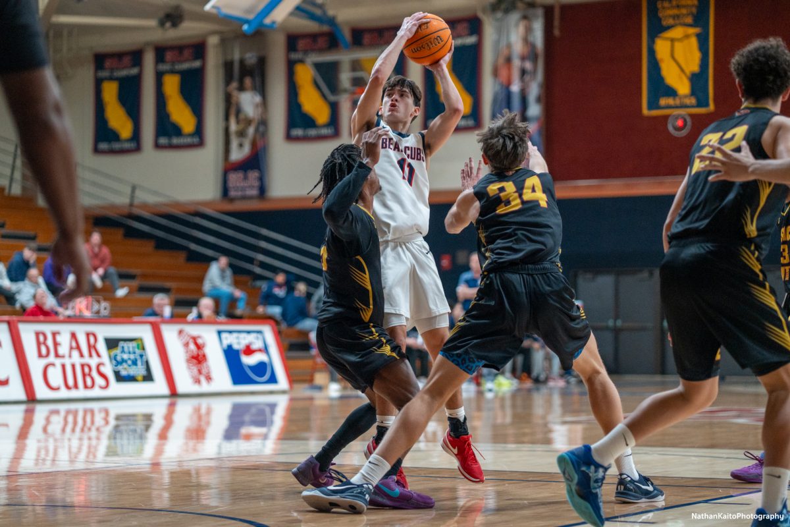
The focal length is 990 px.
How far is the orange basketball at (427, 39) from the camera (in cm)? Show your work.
Edges: (446, 23), (414, 62)
Physical span: about 28.4 cm
Apparent span = sqrt((446 - 414)^2 + (62 - 23)^2) = 50 px
Depth = focal length * physical span / apparent span = 990 * 28.4 / 50 = 562.3 cm
